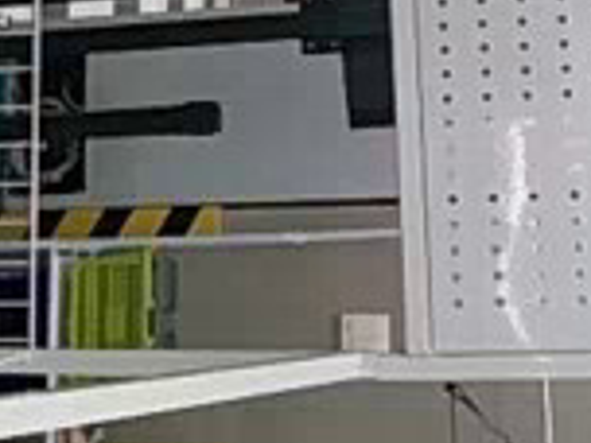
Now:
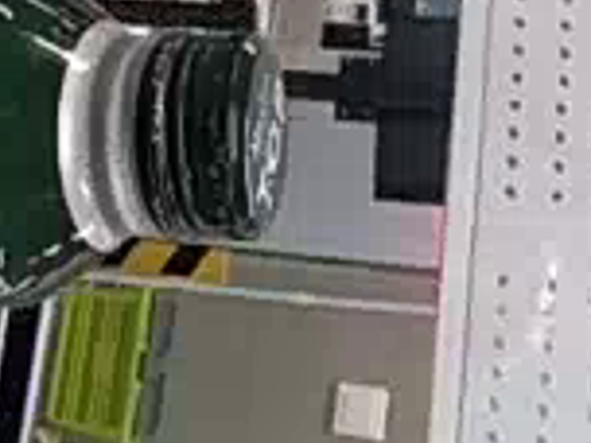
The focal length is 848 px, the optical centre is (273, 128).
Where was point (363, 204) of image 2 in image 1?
[341, 134]
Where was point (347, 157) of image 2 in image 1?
[320, 94]
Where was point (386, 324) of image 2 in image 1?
[379, 250]
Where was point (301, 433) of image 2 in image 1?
hidden
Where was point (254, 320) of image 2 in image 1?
[253, 268]
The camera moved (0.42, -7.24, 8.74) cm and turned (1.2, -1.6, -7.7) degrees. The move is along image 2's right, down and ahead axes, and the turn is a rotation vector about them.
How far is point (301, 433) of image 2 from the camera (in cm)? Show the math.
Match in image 1: hidden, so can't triangulate
Depth by eye ≈ 200.3 cm
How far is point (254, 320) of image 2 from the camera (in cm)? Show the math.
Match in image 1: (253, 268)
Lens distortion: small
With the camera's turn undone = (253, 268) rotated by (-1.2, 1.6, 7.7) degrees = (257, 284)
Disparity in y = 284 − 320 = -36 px
Pixels from centre = 284 − 128 = 156 px
Depth = (focal length × move down − pixels from centre × move ahead) / disparity = (848 × (-7.24) − 156 × 8.74) / (-36) = (-6139.52 − 1363.44) / (-36) = -7502.96 / (-36) = 208.4 cm
